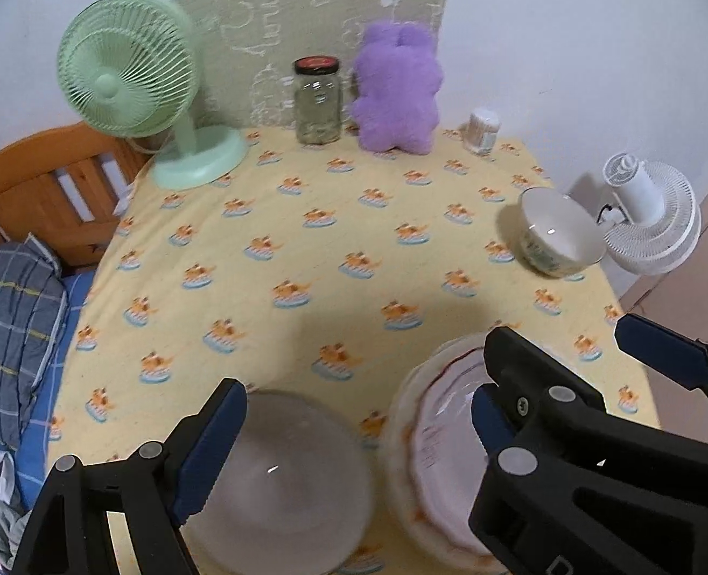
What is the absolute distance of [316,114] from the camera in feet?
1.495

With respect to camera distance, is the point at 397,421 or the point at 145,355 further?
the point at 145,355

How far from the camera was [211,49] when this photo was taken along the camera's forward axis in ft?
1.355

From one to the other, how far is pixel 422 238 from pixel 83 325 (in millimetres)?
436

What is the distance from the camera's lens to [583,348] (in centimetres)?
31.3

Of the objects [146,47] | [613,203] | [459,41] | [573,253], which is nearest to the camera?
[146,47]

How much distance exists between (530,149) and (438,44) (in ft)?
1.048

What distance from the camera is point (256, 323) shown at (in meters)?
0.321

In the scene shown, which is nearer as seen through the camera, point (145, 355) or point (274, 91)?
point (145, 355)

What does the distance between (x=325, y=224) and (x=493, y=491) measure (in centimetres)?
37.7

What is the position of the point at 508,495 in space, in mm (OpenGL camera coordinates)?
(27, -36, -45)

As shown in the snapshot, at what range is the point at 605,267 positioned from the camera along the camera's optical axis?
0.995 meters

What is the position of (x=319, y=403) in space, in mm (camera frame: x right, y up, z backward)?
(-31, -102, -279)

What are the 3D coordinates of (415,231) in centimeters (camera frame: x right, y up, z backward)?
(7.6, 6.9, -40.2)

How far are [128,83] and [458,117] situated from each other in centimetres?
55.5

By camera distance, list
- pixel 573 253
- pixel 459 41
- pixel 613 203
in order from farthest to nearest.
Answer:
1. pixel 613 203
2. pixel 459 41
3. pixel 573 253

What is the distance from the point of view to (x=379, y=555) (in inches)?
7.90

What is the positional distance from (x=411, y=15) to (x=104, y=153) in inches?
25.73

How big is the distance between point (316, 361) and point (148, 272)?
0.785 ft

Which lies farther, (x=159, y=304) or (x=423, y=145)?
(x=423, y=145)

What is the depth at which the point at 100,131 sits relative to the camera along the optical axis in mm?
315

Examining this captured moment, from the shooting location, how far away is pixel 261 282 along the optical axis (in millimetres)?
350

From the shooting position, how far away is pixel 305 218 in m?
0.406
